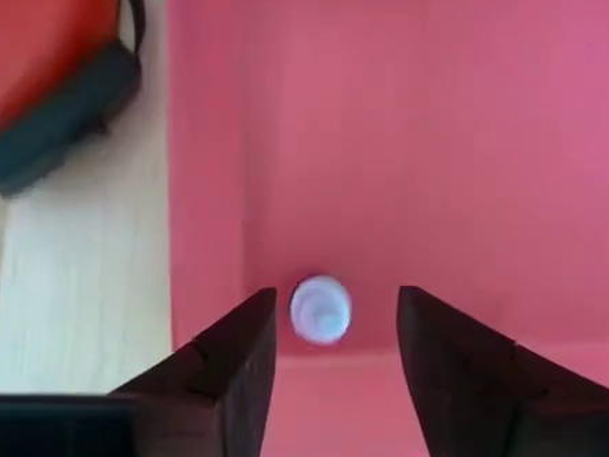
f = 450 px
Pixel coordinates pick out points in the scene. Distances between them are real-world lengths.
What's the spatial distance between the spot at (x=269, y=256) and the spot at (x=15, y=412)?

128 mm

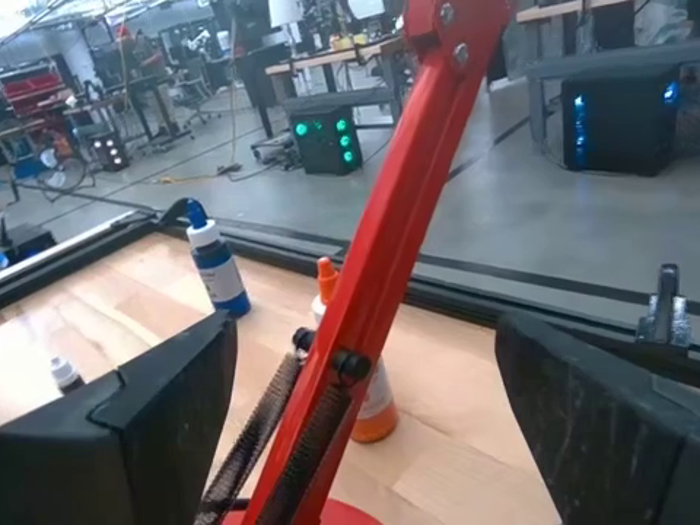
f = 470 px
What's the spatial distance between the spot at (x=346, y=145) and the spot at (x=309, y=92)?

507 mm

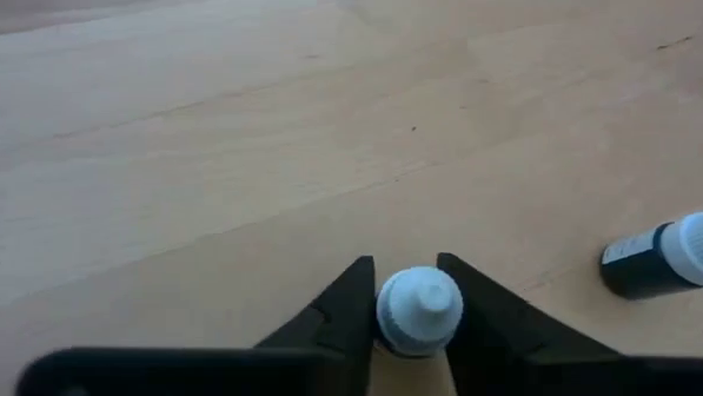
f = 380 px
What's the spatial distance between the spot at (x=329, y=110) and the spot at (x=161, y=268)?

75 mm

